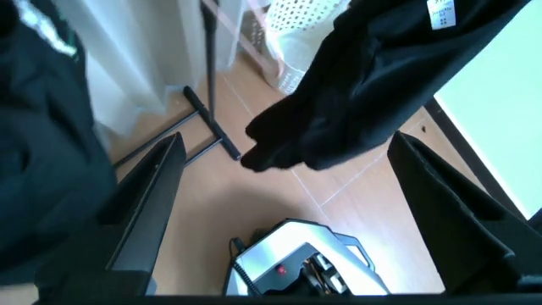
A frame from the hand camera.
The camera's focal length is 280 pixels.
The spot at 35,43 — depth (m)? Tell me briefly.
The spot at 35,43 lies at roughly 0.361 m from the camera.
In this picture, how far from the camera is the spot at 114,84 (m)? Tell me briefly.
The camera is separated from the spot at 114,84 by 0.921 m.
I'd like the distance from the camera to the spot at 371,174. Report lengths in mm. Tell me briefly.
The distance from the camera to the spot at 371,174 is 1374 mm.
